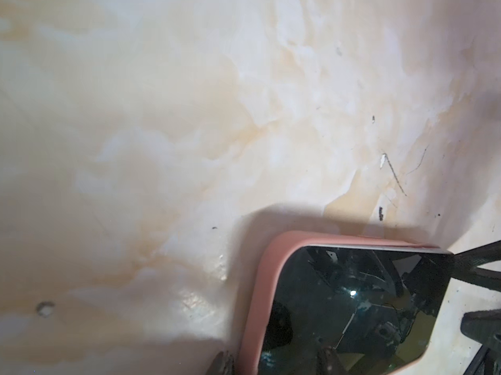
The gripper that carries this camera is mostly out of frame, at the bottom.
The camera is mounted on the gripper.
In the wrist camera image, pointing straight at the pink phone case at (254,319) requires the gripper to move up.
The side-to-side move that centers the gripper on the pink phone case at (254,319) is 0.6 cm left.
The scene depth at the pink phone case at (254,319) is 9.3 cm.
